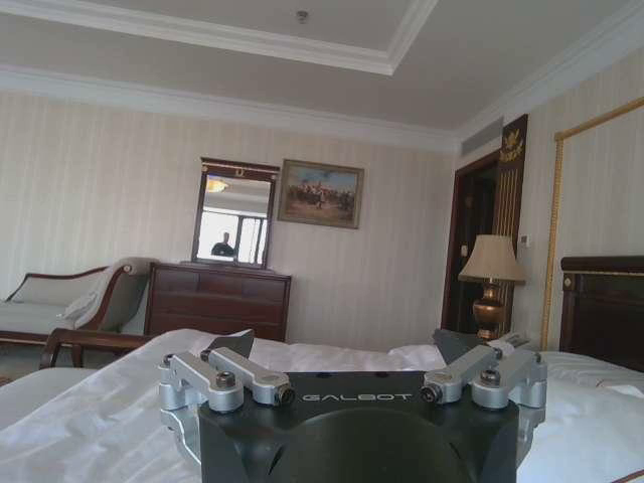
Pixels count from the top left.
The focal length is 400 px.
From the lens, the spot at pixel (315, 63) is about 2.89 meters away.
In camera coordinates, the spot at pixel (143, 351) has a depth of 1.34 meters.
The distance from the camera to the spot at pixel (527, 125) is 2.82 meters.
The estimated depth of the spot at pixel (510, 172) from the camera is 2.93 meters.
